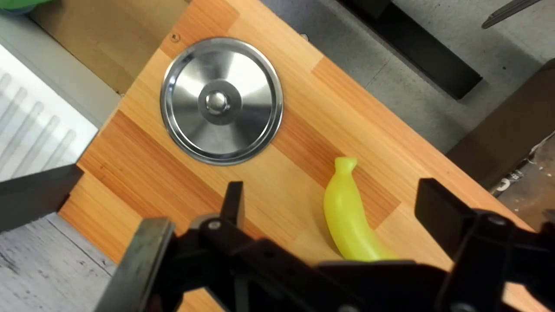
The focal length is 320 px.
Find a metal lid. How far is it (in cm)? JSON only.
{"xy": [220, 94], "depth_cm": 25.3}
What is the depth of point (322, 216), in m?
0.26
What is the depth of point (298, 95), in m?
0.25
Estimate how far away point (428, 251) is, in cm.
25.1
